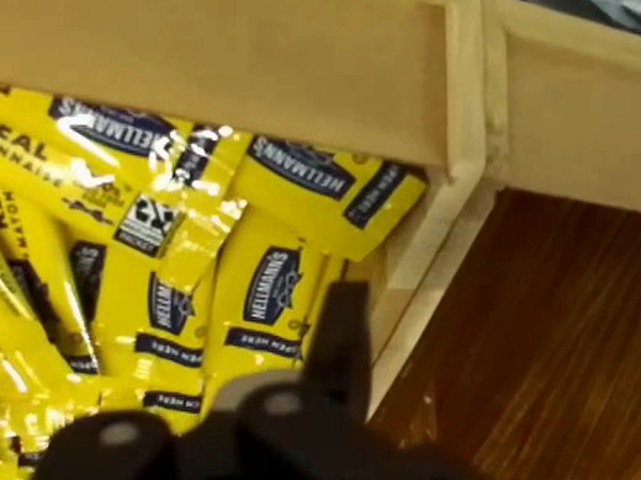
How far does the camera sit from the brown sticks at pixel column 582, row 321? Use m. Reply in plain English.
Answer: From the lens, the brown sticks at pixel column 582, row 321 is about 0.279 metres away.
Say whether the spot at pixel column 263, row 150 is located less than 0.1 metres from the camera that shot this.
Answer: No
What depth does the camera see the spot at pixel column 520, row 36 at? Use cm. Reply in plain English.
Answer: From the lens, the spot at pixel column 520, row 36 is about 22.3 centimetres away.
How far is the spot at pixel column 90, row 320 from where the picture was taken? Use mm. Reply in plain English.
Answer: The z-distance from the camera to the spot at pixel column 90, row 320 is 235 millimetres.
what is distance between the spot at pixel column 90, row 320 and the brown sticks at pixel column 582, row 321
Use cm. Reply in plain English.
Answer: Measured in 3D, the distance from the spot at pixel column 90, row 320 to the brown sticks at pixel column 582, row 321 is 14.6 centimetres.
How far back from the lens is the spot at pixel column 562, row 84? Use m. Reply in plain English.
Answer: Relative to the camera, the spot at pixel column 562, row 84 sits at a depth of 0.223 metres.
